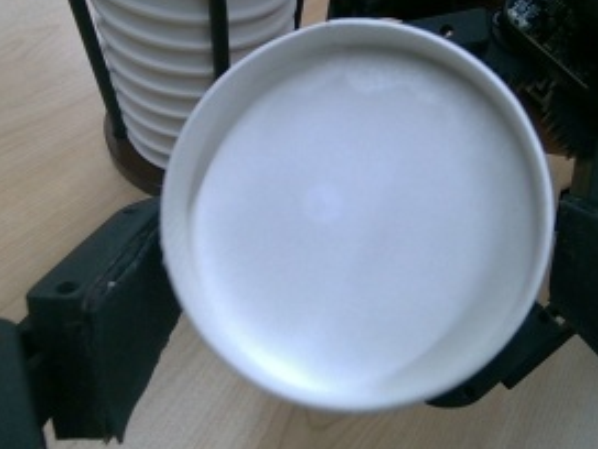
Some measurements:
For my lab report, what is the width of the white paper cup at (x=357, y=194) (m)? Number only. 0.062
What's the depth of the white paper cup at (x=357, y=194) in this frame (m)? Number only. 0.080
